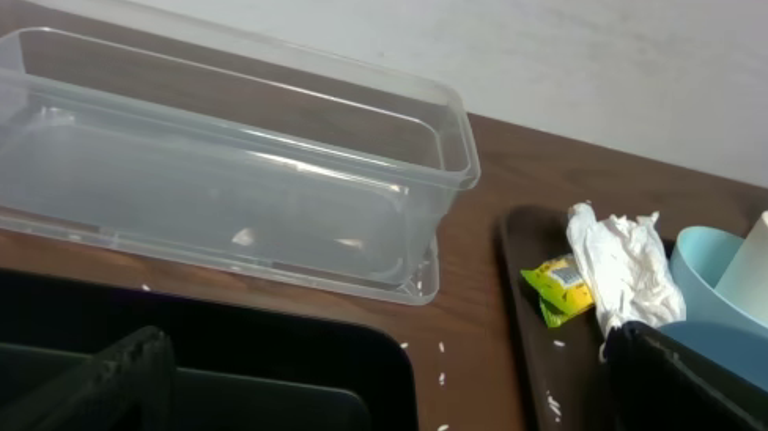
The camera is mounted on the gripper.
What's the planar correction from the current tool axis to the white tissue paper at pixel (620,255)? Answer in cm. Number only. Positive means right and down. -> (16.7, 14.2)
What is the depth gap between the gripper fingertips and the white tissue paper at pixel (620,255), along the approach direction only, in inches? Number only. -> 9.1
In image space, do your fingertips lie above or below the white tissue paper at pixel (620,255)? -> below
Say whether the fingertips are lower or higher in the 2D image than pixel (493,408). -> higher
